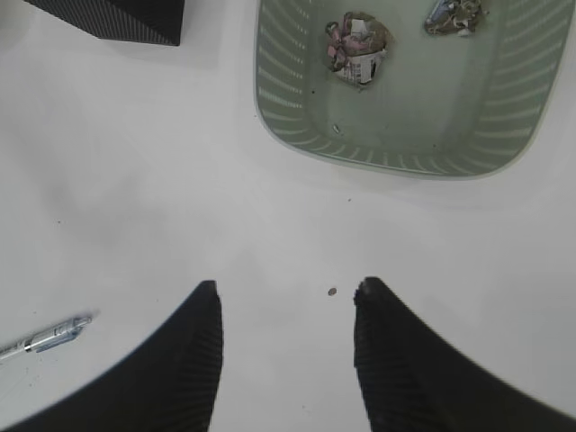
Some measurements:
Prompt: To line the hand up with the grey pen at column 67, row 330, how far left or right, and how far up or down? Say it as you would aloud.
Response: Eighteen centimetres left / eighteen centimetres down.

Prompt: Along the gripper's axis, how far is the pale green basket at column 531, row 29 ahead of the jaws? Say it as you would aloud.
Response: Seventeen centimetres.

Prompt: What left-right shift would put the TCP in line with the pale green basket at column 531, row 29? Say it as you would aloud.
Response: Fourteen centimetres right.

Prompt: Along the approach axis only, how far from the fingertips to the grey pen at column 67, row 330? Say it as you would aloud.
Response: Twenty centimetres.

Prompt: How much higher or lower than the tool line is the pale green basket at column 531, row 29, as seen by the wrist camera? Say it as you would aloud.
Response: Six centimetres up.

